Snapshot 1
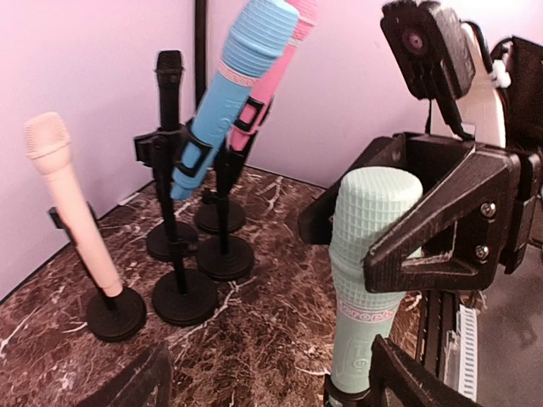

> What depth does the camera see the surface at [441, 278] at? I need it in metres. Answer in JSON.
{"value_m": 0.103}
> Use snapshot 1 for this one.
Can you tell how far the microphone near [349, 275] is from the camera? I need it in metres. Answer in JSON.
{"value_m": 0.123}
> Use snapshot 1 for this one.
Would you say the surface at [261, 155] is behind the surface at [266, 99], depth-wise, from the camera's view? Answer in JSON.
{"value": true}
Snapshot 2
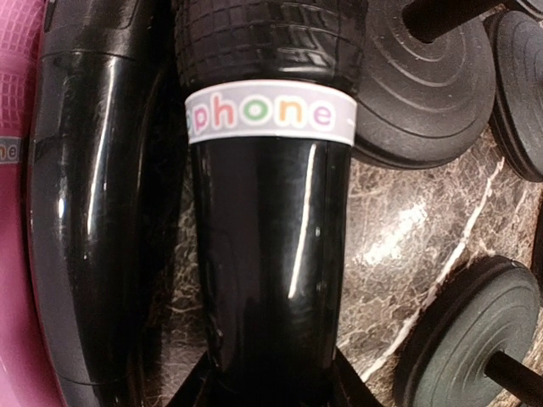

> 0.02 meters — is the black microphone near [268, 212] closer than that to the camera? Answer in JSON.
{"value": false}
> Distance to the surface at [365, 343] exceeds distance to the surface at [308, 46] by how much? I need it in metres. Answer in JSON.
{"value_m": 0.070}
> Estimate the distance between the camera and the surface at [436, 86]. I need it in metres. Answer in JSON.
{"value_m": 0.090}
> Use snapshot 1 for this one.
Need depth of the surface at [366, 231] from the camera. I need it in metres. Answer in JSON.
{"value_m": 0.112}
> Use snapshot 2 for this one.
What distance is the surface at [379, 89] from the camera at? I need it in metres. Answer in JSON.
{"value_m": 0.089}
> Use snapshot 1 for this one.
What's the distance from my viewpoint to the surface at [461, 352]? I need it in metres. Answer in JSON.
{"value_m": 0.378}
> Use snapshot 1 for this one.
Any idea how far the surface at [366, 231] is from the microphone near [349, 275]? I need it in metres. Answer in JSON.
{"value_m": 0.024}
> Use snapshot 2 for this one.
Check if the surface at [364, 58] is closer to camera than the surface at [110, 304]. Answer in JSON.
{"value": false}
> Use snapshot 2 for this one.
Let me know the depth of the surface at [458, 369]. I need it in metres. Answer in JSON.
{"value_m": 0.105}
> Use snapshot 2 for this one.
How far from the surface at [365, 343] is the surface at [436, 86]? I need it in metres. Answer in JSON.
{"value_m": 0.113}
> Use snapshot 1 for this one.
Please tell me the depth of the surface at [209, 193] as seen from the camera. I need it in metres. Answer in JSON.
{"value_m": 0.470}
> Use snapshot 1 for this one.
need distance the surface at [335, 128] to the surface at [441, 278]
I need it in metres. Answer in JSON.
{"value_m": 0.700}
